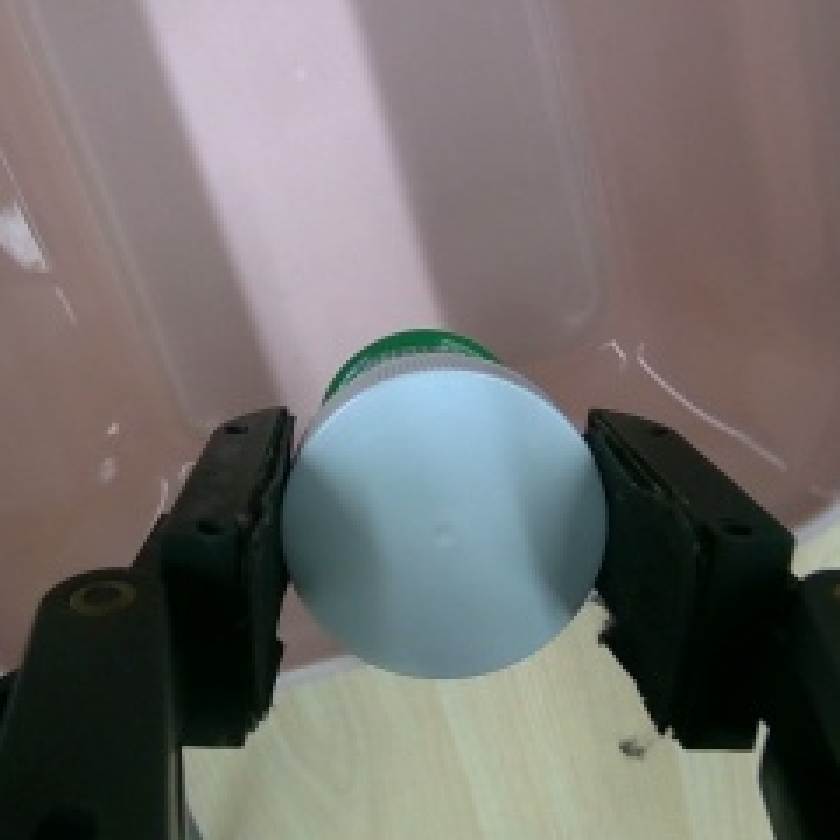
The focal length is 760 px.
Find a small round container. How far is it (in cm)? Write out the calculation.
Pixel: (446, 512)
Endpoints: (325, 626), (548, 403)
Span in the image = √((548 - 325)² + (626 - 403)²) = 315 px
Physical span ≈ 3.2 cm
Depth = focal length · physical span / span in the image = 760 · 3.2 / 315 = 7.7 cm
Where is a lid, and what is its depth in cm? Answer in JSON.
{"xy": [117, 204], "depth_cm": 22.7}
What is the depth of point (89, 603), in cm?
6.6
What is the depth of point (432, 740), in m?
0.286
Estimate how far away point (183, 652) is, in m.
0.071
